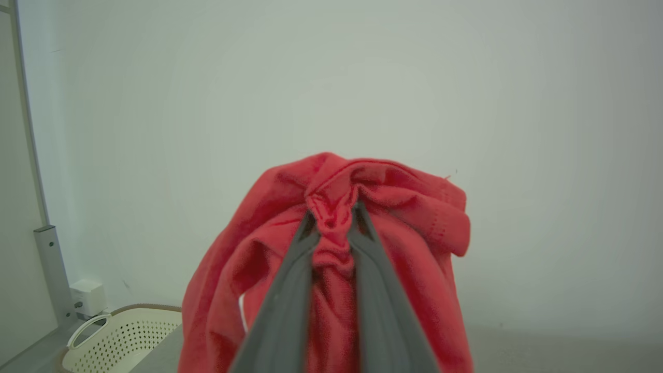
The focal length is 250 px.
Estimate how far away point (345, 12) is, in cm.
46.5
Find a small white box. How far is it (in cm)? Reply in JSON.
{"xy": [87, 296], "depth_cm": 63.3}
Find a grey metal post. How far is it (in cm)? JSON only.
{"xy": [48, 259], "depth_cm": 54.8}
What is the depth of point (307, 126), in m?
0.505
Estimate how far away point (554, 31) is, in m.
0.407
